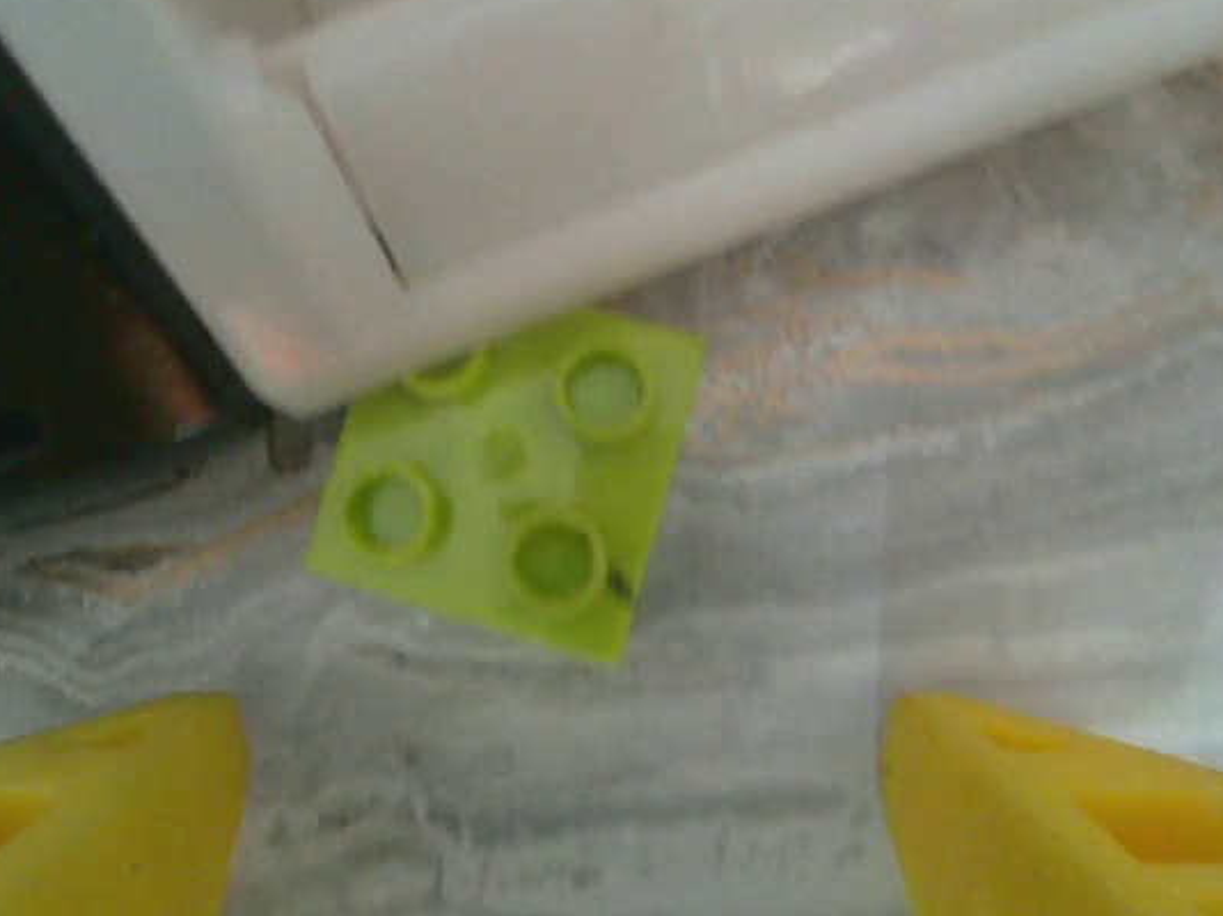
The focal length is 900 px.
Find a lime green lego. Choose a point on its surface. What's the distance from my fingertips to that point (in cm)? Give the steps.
Where the fingertips would meet: pixel (561, 744), depth ≈ 9.3 cm
Lime green lego: pixel (495, 495), depth ≈ 8.4 cm
Forward = object depth - fingertip depth = 8.4 - 9.3 = -0.9 cm
Right of the fingertips ≈ -0.6 cm
Down from the fingertips ≈ -2.7 cm
Total distance = √(forward² + right² + down²) = √((-0.9)² + (-0.6)² + (-2.7)²) = 2.9 cm
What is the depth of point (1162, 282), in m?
0.10
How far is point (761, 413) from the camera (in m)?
0.10
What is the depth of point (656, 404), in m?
0.08
